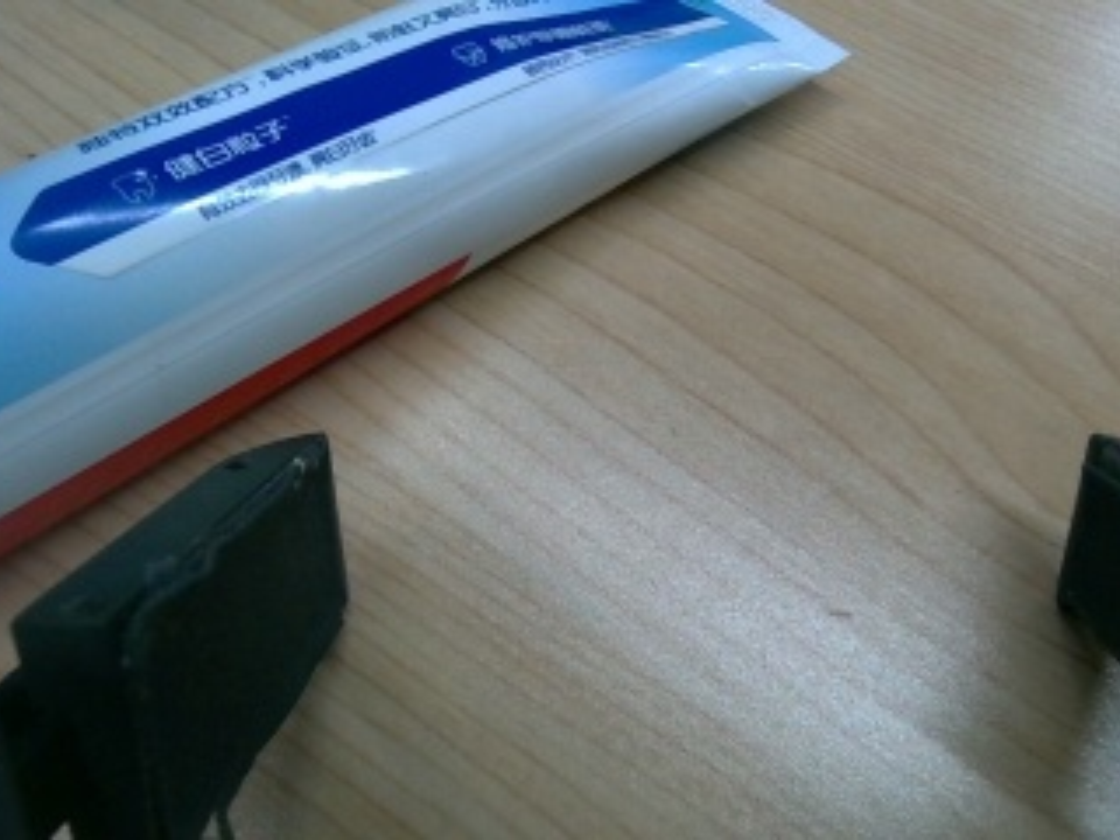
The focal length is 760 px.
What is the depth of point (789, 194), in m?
0.13
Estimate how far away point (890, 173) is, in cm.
13.0
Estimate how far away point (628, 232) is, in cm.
12.5
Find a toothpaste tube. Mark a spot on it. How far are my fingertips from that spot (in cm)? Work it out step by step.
Where the fingertips would meet: at (691, 478), depth ~ 11.2 cm
Toothpaste tube: at (134, 281), depth ~ 8.8 cm
Forward = object depth - fingertip depth = 8.8 - 11.2 = -2.4 cm
Right of the fingertips ~ -6.7 cm
Down from the fingertips ~ -2.5 cm
Total distance = sqrt(forward**2 + right**2 + down**2) = sqrt((-2.4)**2 + (-6.7)**2 + (-2.5)**2) = 7.5 cm
